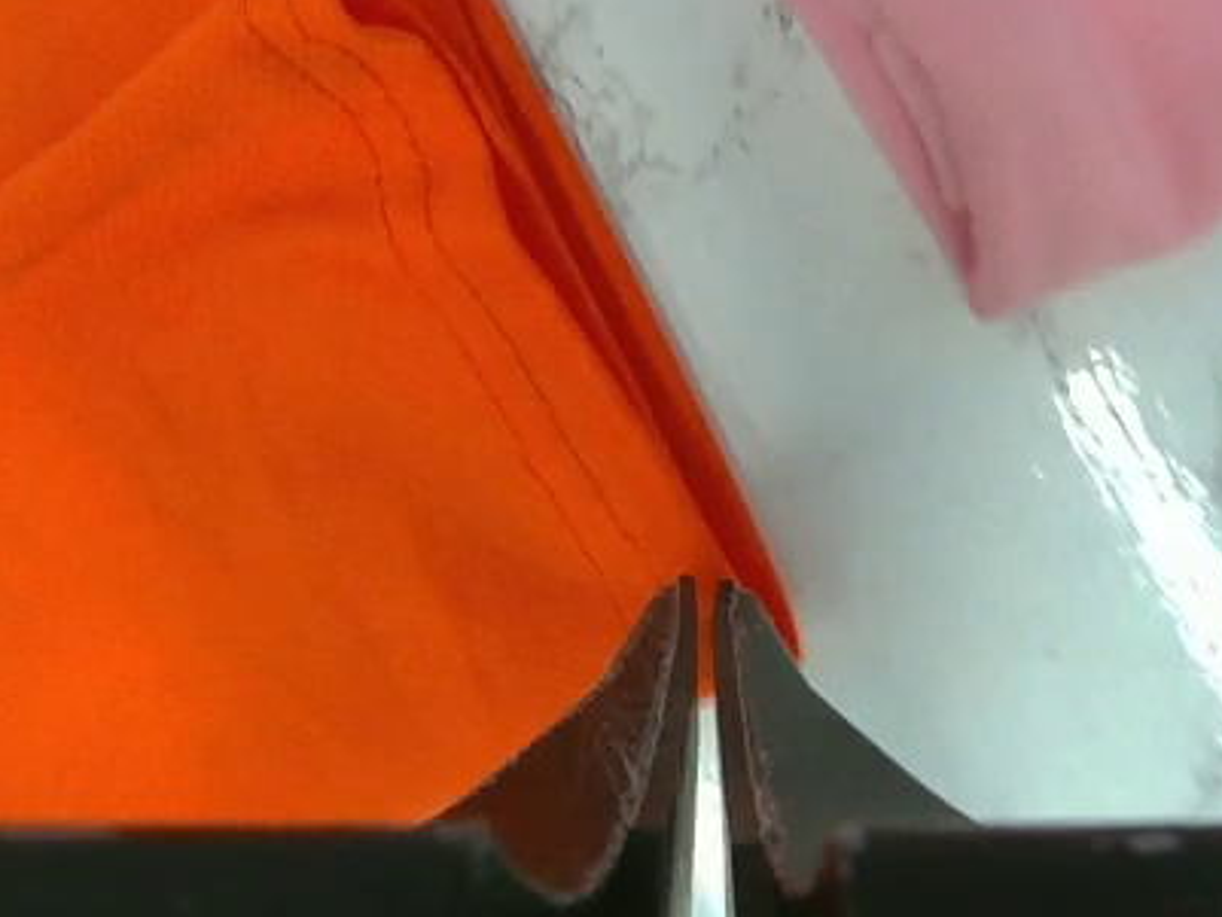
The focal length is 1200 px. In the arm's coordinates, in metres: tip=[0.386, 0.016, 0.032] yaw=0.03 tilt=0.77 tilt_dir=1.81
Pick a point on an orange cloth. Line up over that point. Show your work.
Orange cloth: at (233, 452)
Spot straight below the gripper: (730, 592)
Gap right in the picture ≈ -0.072 m
Gap up in the picture ≈ 0.018 m
Picture right, in the arm's axes = (cos(yaw), sin(yaw)) = (cos(0.03), sin(0.03)) = (1.000, 0.030)
Picture up, in the arm's axes = (-sin(yaw), cos(yaw)) = (-0.030, 1.000)
Move = gap right * picture right + gap up * picture up = -0.072 * (1.000, 0.030) + 0.018 * (-0.030, 1.000) = (-0.073, 0.016) m
New position = tip + move = (0.386, 0.016) + (-0.073, 0.016) = (0.313, 0.032) m
Length of the move = sqrt((-0.073)^2 + 0.016^2) = 0.075 m
Lined up before the move (within 0.02 m)? 0.075 >= 0.02, so no
